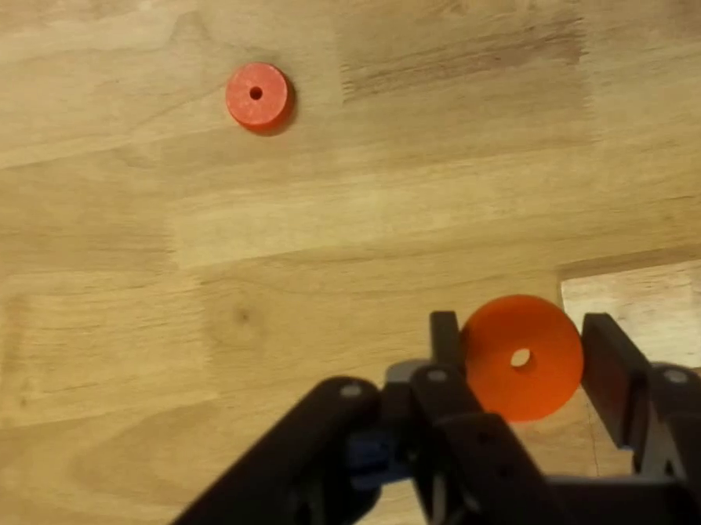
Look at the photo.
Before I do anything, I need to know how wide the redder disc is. Around 3.9 cm, I'd say.
